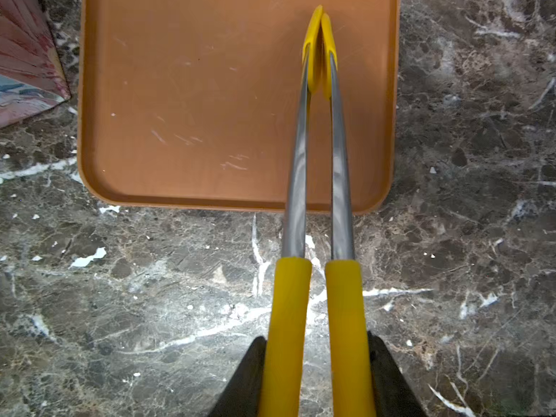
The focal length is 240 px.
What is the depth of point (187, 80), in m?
0.22
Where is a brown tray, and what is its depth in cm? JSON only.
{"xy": [191, 54], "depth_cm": 21.6}
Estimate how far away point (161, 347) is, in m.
0.22
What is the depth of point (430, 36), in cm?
23.9
